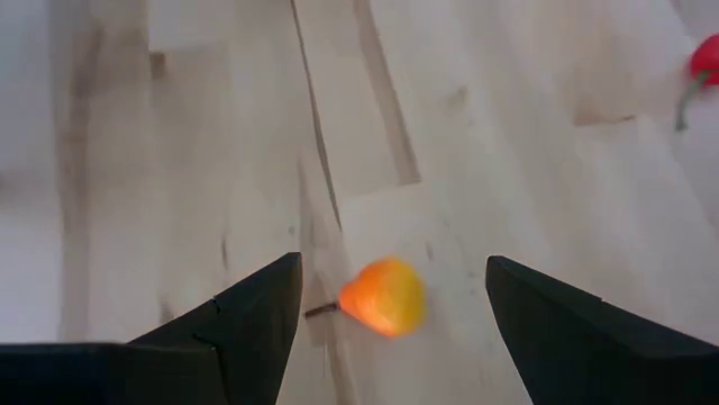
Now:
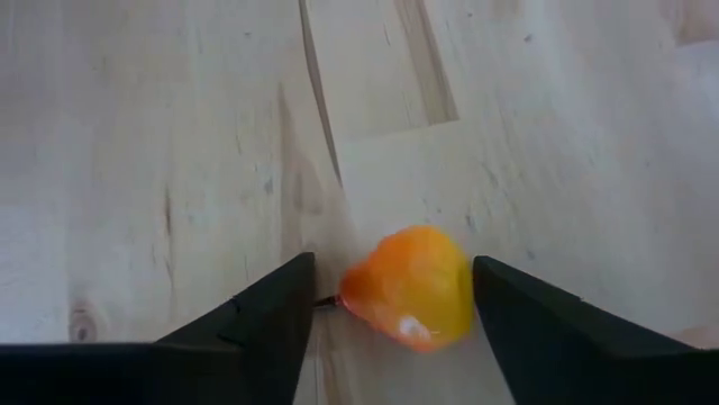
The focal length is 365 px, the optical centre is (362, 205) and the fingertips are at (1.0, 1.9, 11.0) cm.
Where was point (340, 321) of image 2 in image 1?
[341, 320]
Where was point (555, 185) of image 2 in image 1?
[489, 229]
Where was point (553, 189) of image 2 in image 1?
[487, 232]
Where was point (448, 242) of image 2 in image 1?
[410, 268]
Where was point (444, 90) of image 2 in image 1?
[411, 160]
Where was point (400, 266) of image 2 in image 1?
[374, 282]
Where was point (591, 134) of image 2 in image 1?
[514, 194]
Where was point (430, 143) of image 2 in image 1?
[402, 199]
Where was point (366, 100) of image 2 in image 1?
[358, 167]
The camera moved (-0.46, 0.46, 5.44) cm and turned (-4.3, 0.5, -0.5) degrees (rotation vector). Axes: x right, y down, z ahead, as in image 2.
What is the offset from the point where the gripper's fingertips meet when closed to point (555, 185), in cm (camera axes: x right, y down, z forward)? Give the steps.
In image 1: (489, 229)
Lens distortion: small
Without the rotation = (489, 229) rotated by (4.3, -0.5, 0.5) degrees = (485, 203)
Shift in x = 485 - 555 = -70 px
Pixels from centre = 485 - 362 = 123 px
Depth = (focal length * move right - pixels from centre * move ahead) / shift = (365 * (-0.46) - 123 * 5.44) / (-70) = (-167.9 - 669.12) / (-70) = -837.02 / (-70) = 12.0 cm
Right of the camera = (x - centre x) * depth / focal length = (555 - 362) * 12.0 / 365 = 6.3 cm
Down from the camera = (y - centre y) * depth / focal length = (185 - 205) * 12.0 / 365 = -0.7 cm
Offset = (right, down, depth) - fingertips = (6.3, -0.7, 12.0) - (1.0, 1.9, 11.0) = (5.3, -2.6, 1.0) cm
If I closed now, would that point be between the fingertips? no
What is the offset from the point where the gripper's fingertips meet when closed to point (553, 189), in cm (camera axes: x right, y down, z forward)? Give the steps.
In image 1: (487, 232)
Lens distortion: small
Without the rotation = (487, 232) rotated by (4.3, -0.5, 0.5) degrees = (483, 206)
Shift in x = 483 - 553 = -70 px
Pixels from centre = 483 - 362 = 121 px
Depth = (focal length * move right - pixels from centre * move ahead) / shift = (365 * (-0.46) - 121 * 5.44) / (-70) = (-167.9 - 658.24) / (-70) = -826.14 / (-70) = 11.8 cm
Right of the camera = (x - centre x) * depth / focal length = (553 - 362) * 11.8 / 365 = 6.2 cm
Down from the camera = (y - centre y) * depth / focal length = (189 - 205) * 11.8 / 365 = -0.5 cm
Offset = (right, down, depth) - fingertips = (6.2, -0.5, 11.8) - (1.0, 1.9, 11.0) = (5.2, -2.4, 0.8) cm
If I closed now, would that point be between the fingertips? no
